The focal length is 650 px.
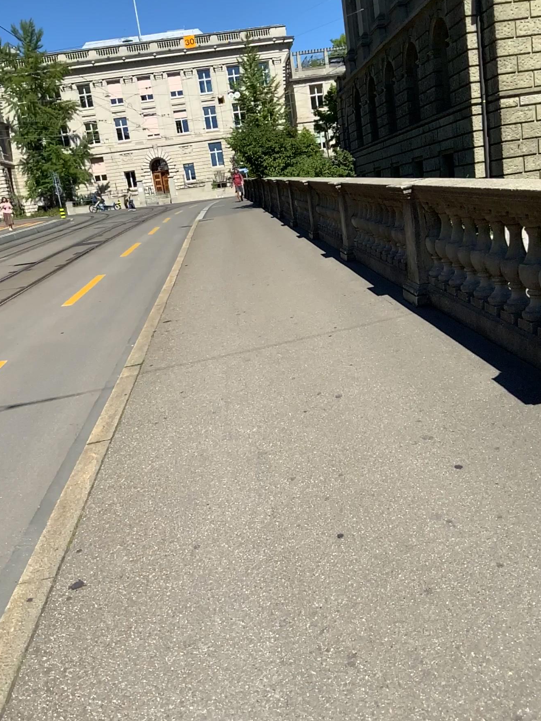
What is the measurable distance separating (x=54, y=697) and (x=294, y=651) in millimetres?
723

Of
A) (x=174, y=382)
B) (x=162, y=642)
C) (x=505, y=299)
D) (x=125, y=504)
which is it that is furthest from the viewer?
(x=174, y=382)

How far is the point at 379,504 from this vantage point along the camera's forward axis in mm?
2685

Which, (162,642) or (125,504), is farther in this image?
(125,504)

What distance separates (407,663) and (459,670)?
0.14 meters

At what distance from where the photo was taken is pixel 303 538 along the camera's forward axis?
8.38ft

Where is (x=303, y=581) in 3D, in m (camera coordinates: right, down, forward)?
(0.11, 0.77, 2.30)

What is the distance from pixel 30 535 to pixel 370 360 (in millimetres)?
2430

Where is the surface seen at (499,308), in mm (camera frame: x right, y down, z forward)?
(1505, -340, 4274)

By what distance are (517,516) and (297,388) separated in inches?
78.5

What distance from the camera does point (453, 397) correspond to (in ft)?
11.9

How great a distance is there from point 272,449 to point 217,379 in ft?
4.42

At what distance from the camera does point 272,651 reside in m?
1.99

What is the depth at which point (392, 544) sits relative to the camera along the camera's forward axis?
2.40 m

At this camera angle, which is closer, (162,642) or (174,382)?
(162,642)

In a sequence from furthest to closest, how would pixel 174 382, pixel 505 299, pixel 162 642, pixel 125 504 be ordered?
pixel 174 382 → pixel 505 299 → pixel 125 504 → pixel 162 642

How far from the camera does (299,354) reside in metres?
4.91

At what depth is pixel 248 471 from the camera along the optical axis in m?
3.21

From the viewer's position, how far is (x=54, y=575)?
2621 millimetres

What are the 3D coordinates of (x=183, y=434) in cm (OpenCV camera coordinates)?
(-50, 43, 380)

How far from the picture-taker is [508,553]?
223cm

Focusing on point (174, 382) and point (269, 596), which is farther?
point (174, 382)

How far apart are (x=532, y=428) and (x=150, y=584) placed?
6.21 ft
